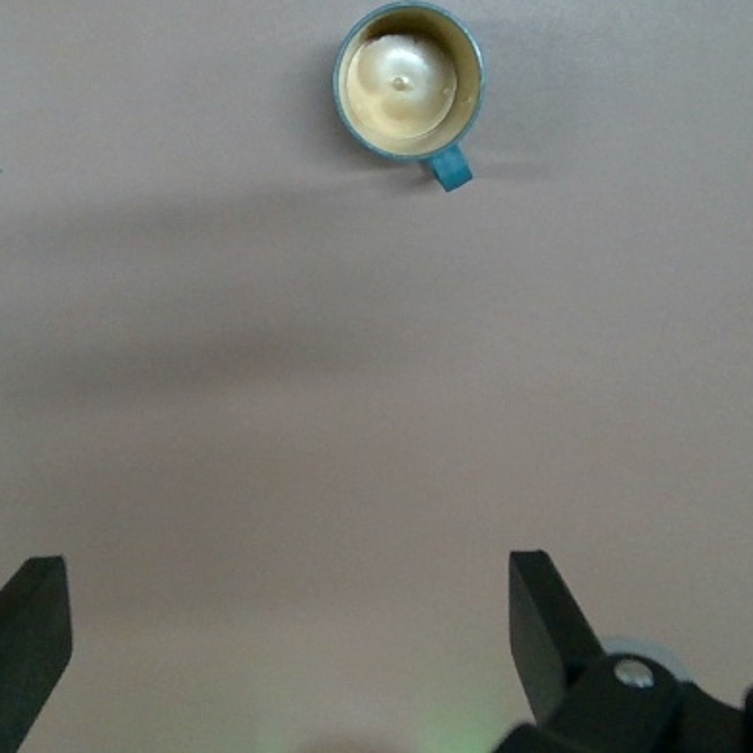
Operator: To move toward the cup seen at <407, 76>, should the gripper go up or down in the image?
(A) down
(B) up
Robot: B
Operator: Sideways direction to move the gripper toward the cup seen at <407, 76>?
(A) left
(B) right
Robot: B
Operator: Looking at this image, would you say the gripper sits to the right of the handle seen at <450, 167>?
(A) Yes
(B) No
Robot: B
